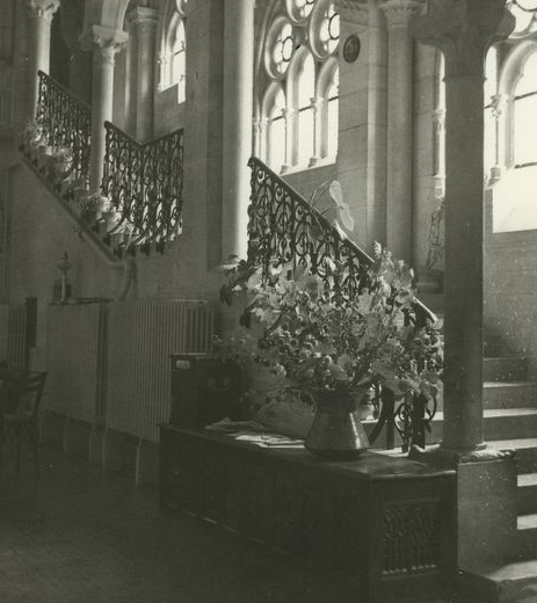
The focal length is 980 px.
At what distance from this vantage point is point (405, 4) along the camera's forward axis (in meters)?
9.33

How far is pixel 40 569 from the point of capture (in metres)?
5.36

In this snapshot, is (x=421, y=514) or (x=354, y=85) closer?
(x=421, y=514)

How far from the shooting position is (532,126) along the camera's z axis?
8.20 metres

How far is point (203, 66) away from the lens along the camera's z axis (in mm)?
7921

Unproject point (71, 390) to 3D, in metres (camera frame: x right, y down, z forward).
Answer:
(-1.93, 0.87, 9.63)

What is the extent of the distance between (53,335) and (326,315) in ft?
18.0

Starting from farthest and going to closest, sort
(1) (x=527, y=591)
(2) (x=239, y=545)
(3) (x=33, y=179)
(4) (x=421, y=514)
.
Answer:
(3) (x=33, y=179)
(2) (x=239, y=545)
(4) (x=421, y=514)
(1) (x=527, y=591)

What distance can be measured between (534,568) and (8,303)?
356 inches

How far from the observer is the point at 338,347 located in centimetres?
522

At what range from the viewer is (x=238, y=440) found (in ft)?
19.8

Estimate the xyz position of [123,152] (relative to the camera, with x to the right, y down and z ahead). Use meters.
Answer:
(-1.47, -1.51, 9.86)

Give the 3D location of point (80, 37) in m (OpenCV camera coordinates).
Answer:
(-2.03, -2.86, 10.52)

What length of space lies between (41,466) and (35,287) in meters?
3.53

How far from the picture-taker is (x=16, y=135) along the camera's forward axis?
12.2m

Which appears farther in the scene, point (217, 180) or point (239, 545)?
point (217, 180)

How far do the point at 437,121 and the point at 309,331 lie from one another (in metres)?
4.49

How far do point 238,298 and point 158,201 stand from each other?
1.87 m

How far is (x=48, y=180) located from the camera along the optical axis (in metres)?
11.1

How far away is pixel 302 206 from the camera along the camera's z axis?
673 centimetres

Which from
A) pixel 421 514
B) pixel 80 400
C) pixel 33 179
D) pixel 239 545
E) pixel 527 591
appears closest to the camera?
pixel 527 591

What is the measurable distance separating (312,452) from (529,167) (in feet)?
13.0

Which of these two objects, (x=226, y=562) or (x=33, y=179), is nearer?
(x=226, y=562)
